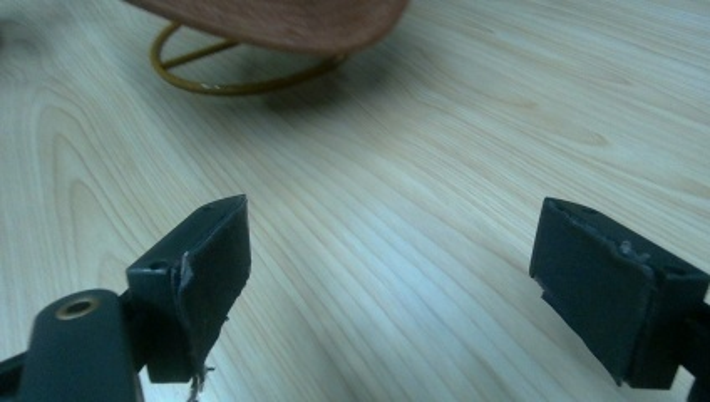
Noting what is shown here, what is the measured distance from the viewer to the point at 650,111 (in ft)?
0.662

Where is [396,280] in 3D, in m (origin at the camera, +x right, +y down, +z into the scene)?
(0.016, 0.031, 0.141)

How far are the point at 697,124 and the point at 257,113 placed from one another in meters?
0.242

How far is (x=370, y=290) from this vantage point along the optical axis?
0.138 m

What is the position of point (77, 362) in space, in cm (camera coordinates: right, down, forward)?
(-3.7, 2.2, 4.8)

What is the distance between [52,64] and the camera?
0.267 metres

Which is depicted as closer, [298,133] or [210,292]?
[210,292]

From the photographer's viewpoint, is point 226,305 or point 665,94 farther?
point 665,94

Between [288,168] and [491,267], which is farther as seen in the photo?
[288,168]

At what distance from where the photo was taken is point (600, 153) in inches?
7.15

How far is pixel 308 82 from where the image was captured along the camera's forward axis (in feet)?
0.776

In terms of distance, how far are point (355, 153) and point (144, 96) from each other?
150 mm

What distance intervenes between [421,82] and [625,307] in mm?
190

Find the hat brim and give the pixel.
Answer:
(285,20)

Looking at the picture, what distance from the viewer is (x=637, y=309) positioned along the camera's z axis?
63 mm

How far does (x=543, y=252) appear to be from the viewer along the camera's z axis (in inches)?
3.55

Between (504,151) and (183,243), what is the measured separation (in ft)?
0.534

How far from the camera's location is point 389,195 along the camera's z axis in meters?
0.170
